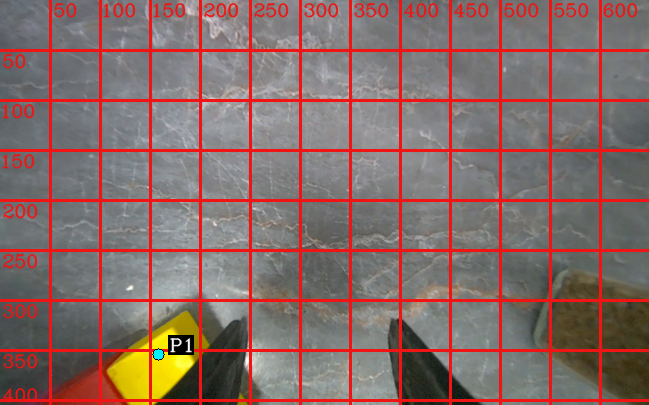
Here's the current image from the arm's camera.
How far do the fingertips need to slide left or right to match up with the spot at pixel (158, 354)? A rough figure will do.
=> 7 centimeters to the left.
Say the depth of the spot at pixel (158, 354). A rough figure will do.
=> Around 9 centimeters.
